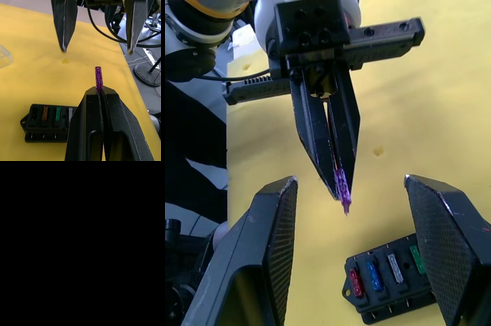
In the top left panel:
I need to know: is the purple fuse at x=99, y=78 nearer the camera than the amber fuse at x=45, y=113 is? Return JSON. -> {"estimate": true}
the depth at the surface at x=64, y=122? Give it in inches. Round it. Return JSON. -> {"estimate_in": 7}
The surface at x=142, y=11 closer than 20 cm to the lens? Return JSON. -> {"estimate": true}
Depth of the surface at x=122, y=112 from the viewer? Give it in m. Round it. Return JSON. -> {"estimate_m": 0.06}
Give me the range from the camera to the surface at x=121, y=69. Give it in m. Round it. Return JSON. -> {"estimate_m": 0.33}
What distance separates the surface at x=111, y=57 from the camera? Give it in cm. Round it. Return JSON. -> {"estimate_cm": 36}
